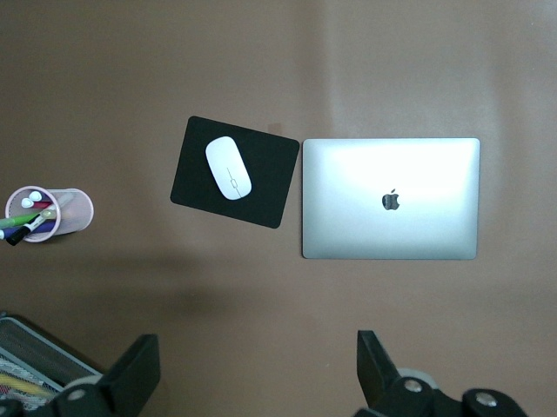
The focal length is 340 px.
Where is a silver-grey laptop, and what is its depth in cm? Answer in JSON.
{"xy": [384, 199], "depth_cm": 58.6}
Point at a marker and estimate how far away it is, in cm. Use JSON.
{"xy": [47, 226], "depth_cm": 54.9}
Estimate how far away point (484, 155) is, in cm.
57.8
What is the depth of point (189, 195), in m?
0.613
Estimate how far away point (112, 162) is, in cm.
61.9
